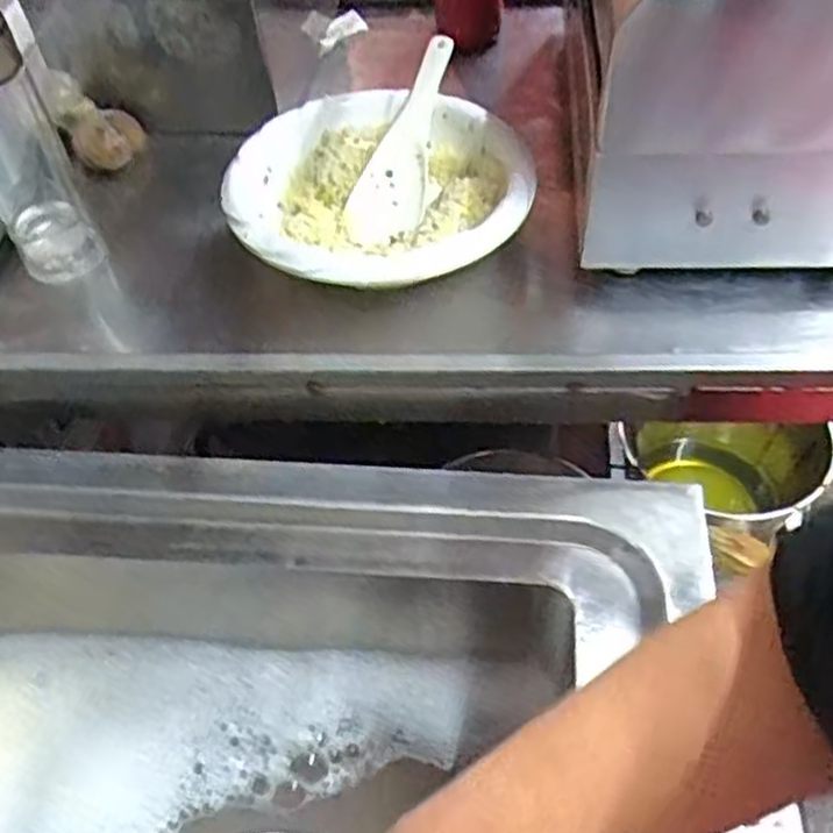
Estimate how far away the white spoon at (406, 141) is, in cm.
72.7
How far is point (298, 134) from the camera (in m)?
0.670
